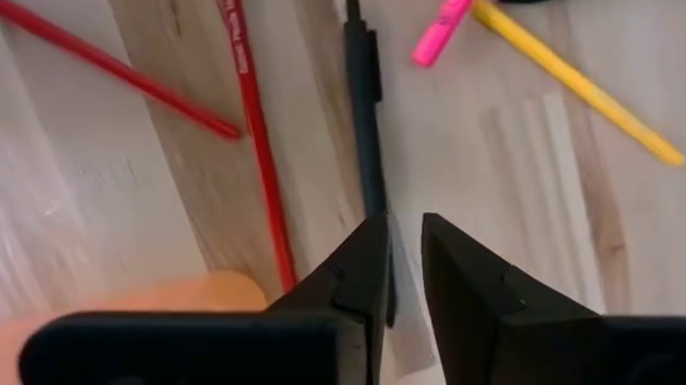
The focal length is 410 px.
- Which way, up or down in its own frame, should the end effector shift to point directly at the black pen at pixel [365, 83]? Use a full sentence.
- In the tool frame, pointing straight at the black pen at pixel [365, 83] requires the gripper to move up.
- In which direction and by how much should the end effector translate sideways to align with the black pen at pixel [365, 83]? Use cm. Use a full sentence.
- The horizontal offset in the image from the tool tip to the black pen at pixel [365, 83] is 1.4 cm left.
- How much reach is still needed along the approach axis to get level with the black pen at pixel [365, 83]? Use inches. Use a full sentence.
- Moving straight along its axis, the tool tip reaches the level of the black pen at pixel [365, 83] after 3.0 in.
